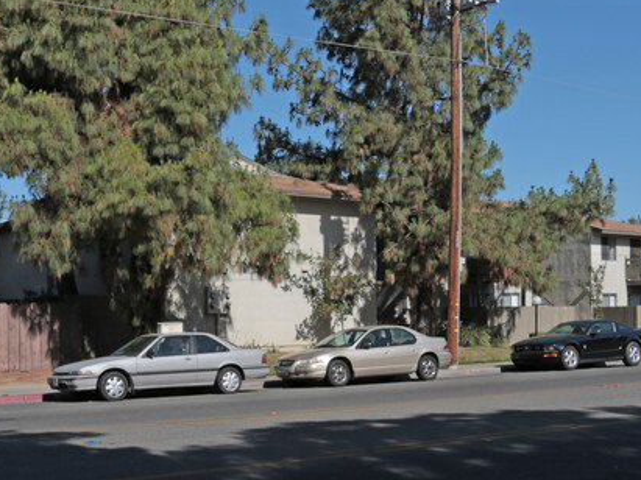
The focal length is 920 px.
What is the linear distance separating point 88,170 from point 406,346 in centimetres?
870

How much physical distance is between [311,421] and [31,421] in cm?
439

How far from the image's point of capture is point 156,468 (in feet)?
30.4

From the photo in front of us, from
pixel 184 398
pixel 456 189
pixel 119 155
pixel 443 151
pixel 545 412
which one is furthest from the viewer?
pixel 443 151

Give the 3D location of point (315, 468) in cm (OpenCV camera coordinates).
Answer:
(-5, 228, 916)

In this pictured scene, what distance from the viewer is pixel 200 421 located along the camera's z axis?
13316 mm

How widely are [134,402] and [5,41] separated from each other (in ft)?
35.6

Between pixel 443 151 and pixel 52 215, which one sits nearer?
pixel 52 215

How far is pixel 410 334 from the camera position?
75.0 feet

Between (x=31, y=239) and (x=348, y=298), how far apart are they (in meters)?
12.4

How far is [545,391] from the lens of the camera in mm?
17590

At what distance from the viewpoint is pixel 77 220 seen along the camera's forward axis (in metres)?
21.8

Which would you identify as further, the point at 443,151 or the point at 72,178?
the point at 443,151

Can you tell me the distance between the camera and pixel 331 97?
3511 centimetres

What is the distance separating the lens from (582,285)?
44236 mm

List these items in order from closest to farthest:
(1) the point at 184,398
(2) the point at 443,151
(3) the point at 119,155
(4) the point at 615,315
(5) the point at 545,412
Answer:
(5) the point at 545,412, (1) the point at 184,398, (3) the point at 119,155, (2) the point at 443,151, (4) the point at 615,315

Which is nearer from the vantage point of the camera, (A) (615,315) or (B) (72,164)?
(B) (72,164)

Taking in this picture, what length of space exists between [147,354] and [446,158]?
16.8m

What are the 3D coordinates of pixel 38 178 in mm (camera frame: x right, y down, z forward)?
(-6855, -1491, 22473)

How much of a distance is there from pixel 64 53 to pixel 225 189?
510 cm

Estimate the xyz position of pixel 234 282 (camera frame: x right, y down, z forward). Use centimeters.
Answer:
(-281, 141, 3028)

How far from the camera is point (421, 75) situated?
34387 millimetres

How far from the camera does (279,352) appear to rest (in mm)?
30028
